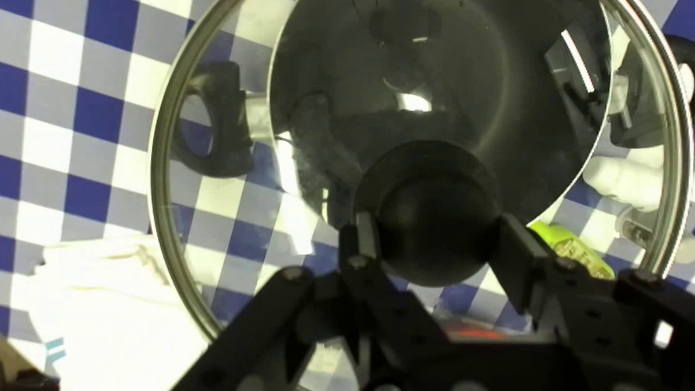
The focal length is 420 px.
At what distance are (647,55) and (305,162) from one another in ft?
0.574

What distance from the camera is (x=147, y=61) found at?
0.382 m

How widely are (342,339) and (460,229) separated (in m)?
0.063

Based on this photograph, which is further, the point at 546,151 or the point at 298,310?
the point at 546,151

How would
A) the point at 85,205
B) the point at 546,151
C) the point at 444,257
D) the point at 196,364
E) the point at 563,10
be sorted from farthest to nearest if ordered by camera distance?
the point at 85,205
the point at 546,151
the point at 563,10
the point at 444,257
the point at 196,364

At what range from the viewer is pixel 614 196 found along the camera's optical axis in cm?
42.4

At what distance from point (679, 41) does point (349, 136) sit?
0.840ft

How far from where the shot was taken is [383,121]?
223 millimetres

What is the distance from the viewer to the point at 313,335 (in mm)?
116

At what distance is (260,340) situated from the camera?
0.304 feet

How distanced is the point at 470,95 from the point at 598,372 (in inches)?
6.73

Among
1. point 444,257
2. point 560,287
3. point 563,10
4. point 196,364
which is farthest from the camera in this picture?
point 563,10

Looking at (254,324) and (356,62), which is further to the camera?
(356,62)

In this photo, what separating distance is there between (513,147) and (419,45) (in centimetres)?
7.5

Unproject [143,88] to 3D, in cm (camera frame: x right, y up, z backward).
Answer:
(-18.7, 9.8, -39.1)

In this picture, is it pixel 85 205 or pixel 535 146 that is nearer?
pixel 535 146

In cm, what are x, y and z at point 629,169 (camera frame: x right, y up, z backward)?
(27.9, 2.6, -41.4)

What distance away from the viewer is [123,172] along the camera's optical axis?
421mm

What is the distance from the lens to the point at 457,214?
0.514ft

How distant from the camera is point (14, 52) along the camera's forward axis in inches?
14.80

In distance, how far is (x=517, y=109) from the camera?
22.5 centimetres

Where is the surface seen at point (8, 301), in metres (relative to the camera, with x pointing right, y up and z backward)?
(-0.368, -0.115, -0.468)
